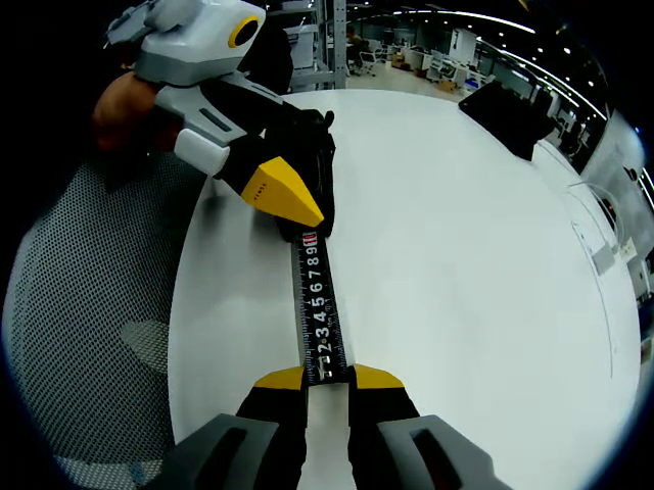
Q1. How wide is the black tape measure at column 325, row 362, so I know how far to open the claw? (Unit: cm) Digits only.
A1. 2.2

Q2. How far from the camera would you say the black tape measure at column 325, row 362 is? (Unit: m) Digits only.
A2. 0.107

